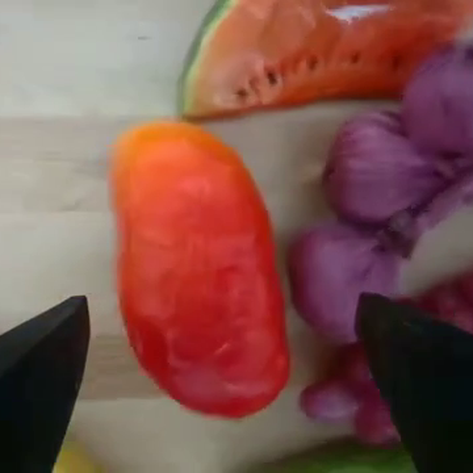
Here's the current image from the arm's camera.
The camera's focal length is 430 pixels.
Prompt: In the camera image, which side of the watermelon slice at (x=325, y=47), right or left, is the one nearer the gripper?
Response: left

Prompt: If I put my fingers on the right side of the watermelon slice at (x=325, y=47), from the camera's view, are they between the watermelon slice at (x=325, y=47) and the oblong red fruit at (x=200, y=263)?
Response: no

